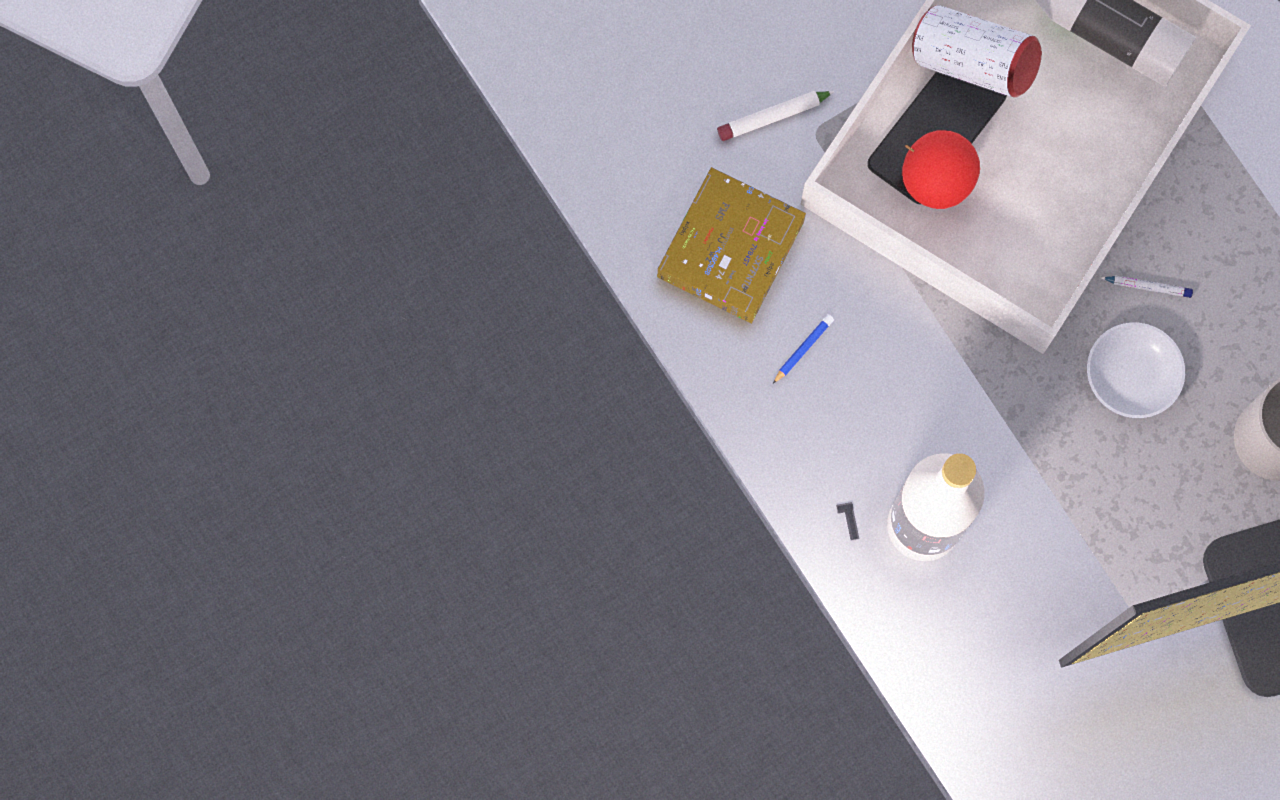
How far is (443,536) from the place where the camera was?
3.56 m

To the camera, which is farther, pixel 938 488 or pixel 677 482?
pixel 677 482

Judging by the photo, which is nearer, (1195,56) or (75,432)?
(1195,56)

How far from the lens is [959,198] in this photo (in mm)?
2689

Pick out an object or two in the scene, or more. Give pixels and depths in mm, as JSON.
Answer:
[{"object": "hex key", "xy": [849, 519], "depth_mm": 2674}, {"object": "bottle", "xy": [936, 506], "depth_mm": 2463}]

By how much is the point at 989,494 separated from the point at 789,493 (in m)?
0.21

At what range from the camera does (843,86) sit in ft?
9.13

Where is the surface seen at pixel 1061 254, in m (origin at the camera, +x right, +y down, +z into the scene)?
(0.444, -0.153, 2.740)

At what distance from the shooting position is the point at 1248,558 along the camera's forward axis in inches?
104.88

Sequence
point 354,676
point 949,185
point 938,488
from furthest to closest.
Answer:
1. point 354,676
2. point 949,185
3. point 938,488

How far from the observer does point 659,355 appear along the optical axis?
271.9 centimetres

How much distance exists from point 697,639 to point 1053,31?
109.7 centimetres

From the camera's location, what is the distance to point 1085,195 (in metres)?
2.75

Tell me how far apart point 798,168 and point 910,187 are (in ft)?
0.44

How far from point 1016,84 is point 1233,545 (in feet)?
1.72

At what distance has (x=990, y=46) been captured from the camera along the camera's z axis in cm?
266.9

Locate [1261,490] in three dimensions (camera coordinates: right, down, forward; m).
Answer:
(0.643, 0.094, 2.689)

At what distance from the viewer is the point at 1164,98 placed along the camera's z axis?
2.78m
